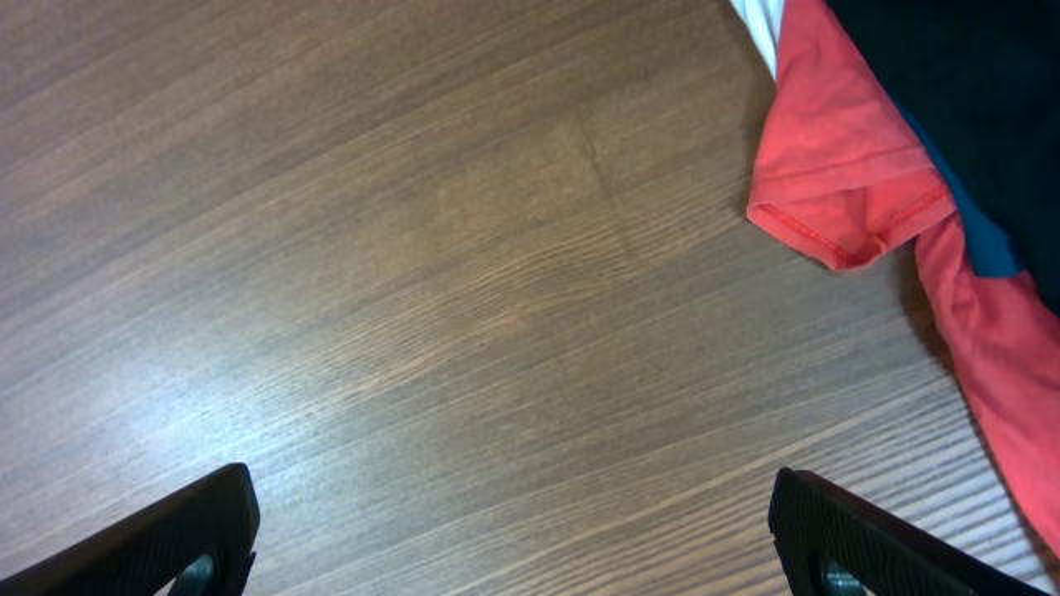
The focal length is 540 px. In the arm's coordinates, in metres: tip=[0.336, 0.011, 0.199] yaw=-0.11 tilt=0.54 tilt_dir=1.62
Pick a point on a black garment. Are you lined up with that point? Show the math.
Black garment: at (963, 55)
Going straight down, the gripper lands at: (562, 397)
Gap right in the picture ≈ 0.207 m
Gap up in the picture ≈ 0.181 m
Picture right, in the arm's axes = (cos(yaw), sin(yaw)) = (cos(-0.11), sin(-0.11)) = (0.994, -0.110)
Picture up, in the arm's axes = (-sin(yaw), cos(yaw)) = (0.110, 0.994)
Move = gap right * picture right + gap up * picture up = 0.207 * (0.994, -0.110) + 0.181 * (0.110, 0.994) = (0.226, 0.157) m
Goal = tip + move = (0.336, 0.011) + (0.226, 0.157) = (0.562, 0.168) m
Distance to move = sqrt(0.226^2 + 0.157^2) = 0.275 m
Lined up (within 0.02 m)? 0.275 >= 0.02, so no
